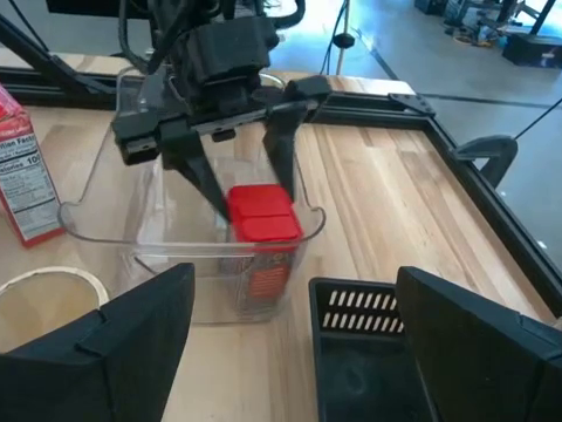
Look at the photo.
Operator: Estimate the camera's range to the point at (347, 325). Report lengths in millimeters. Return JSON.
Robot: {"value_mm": 306}
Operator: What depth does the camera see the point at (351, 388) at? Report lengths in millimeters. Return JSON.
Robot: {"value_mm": 279}
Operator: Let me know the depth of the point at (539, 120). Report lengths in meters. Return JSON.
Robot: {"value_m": 2.65}
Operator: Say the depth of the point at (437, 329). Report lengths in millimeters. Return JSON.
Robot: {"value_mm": 86}
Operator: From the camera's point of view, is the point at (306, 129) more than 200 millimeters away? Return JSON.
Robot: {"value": true}
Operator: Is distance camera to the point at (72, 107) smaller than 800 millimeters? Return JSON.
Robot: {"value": true}
